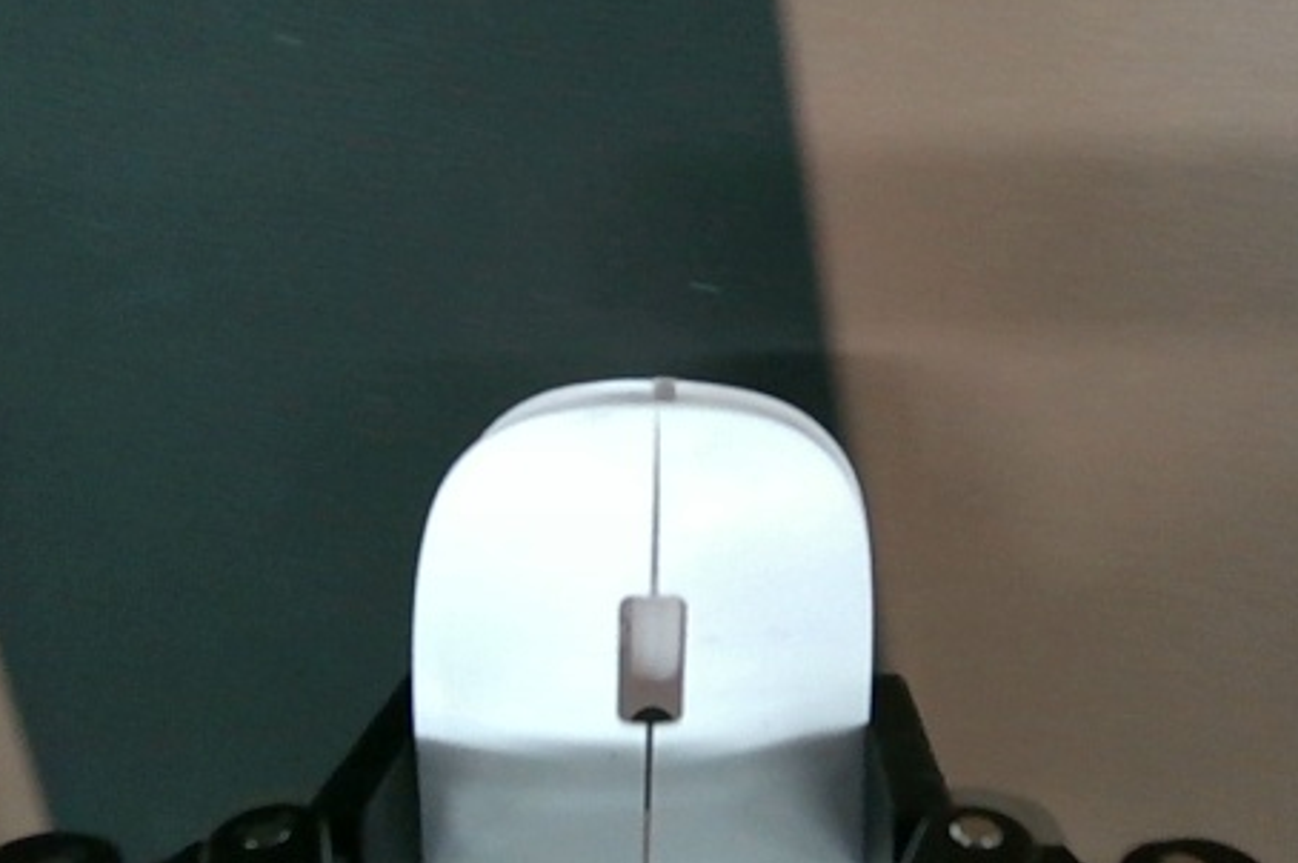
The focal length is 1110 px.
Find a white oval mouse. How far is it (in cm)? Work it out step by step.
Pixel: (644, 581)
Opposite edges: (415, 701), (867, 701)
Size in pixels = 867 - 415 = 452 px
Real size ≈ 5.7 cm
Distance from the camera = focal length × real size / size in pixels = 1110 × 5.7 / 452 = 14.0 cm
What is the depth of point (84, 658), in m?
0.204
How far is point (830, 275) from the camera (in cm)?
18.6
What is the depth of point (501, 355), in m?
0.188
